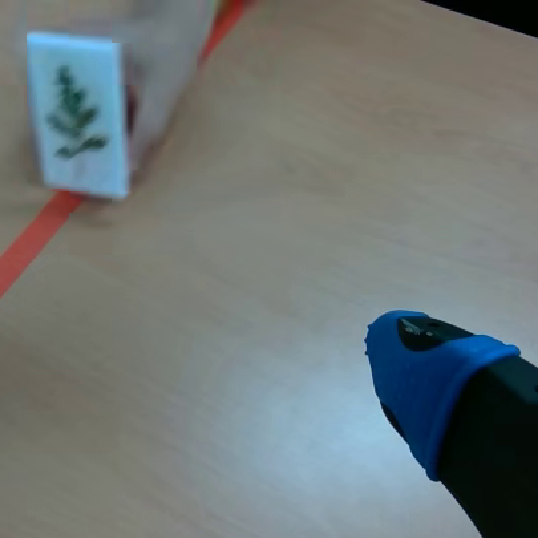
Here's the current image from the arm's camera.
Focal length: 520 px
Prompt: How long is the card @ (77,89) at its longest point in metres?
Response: Probably 0.093 m.

